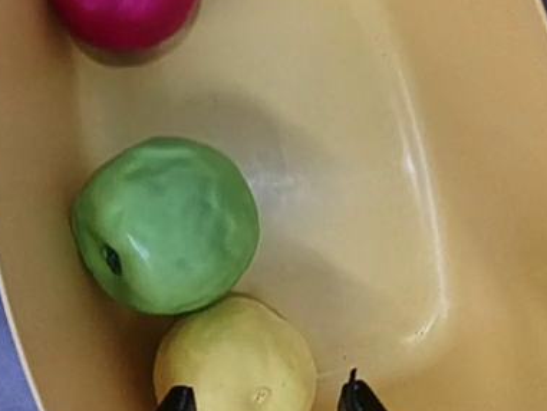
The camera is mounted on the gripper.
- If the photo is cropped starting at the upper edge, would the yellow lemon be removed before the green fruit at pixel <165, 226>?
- no
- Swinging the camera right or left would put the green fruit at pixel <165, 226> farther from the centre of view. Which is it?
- right
